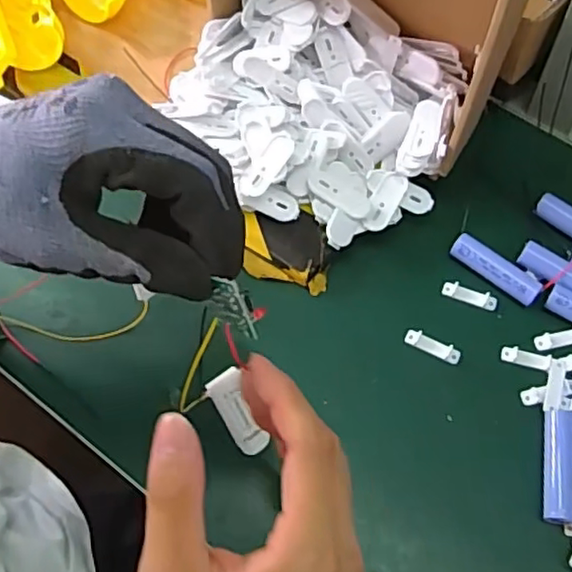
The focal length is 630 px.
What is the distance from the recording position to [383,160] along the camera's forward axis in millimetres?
456

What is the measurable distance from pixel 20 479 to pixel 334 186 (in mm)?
328

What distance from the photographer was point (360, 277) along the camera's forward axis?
17.30 inches

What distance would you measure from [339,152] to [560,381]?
0.218m

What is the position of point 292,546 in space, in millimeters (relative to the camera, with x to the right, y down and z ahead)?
(3, 94, 225)

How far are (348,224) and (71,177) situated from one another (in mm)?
228

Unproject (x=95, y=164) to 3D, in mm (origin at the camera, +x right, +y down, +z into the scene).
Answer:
(-67, -43, 233)

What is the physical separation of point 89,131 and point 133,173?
21 mm

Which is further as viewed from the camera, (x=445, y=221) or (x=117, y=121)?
(x=445, y=221)

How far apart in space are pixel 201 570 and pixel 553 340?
281mm

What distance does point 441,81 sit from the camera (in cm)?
43.6

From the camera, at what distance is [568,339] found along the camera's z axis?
0.404 metres

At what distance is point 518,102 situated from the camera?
0.503m

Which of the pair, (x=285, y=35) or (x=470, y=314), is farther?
(x=285, y=35)

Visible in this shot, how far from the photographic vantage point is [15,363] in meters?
0.421

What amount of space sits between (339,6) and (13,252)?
0.303 meters

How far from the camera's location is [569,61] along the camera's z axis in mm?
447

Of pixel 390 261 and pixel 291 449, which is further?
pixel 390 261

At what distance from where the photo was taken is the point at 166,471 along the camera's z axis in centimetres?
23.4

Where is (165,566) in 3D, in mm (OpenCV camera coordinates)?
(-43, 100, 227)

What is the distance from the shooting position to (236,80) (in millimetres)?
484

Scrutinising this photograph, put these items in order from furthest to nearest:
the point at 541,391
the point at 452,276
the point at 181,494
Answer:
the point at 452,276, the point at 541,391, the point at 181,494

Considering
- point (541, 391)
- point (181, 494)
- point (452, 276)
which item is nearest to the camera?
point (181, 494)
